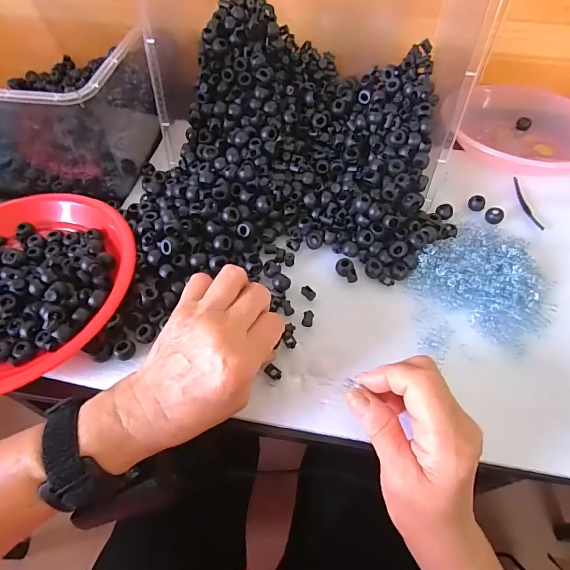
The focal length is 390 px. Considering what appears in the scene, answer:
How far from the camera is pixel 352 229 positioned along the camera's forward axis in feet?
1.328

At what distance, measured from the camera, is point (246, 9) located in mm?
441

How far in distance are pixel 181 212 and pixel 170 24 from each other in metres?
0.306

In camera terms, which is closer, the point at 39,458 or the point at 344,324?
the point at 39,458

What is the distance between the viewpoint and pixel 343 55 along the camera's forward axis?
465 millimetres

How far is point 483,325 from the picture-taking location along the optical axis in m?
0.348

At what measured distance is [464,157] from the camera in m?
0.483

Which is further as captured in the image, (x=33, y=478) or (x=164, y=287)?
(x=164, y=287)

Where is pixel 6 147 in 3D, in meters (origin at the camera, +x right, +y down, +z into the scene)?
(-0.347, -0.172, 0.490)

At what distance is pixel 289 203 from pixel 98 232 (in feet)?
0.661

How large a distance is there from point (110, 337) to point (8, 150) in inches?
12.65

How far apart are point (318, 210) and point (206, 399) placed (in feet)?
0.789

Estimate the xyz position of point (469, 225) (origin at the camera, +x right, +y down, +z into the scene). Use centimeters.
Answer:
(19.8, -6.4, 42.1)

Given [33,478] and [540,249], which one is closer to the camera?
[33,478]

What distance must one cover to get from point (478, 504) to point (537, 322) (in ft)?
2.675

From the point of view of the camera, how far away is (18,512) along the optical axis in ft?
0.757

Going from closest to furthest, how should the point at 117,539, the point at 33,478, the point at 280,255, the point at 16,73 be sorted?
the point at 33,478, the point at 280,255, the point at 117,539, the point at 16,73

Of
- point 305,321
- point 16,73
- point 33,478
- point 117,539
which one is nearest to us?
point 33,478

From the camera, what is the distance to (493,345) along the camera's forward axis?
1.106ft

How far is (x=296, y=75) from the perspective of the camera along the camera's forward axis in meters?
0.462

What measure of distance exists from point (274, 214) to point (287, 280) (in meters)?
0.078

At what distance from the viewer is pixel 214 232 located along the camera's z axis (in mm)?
384

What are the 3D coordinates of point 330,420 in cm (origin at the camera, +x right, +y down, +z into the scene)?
(3.6, 10.7, 31.1)
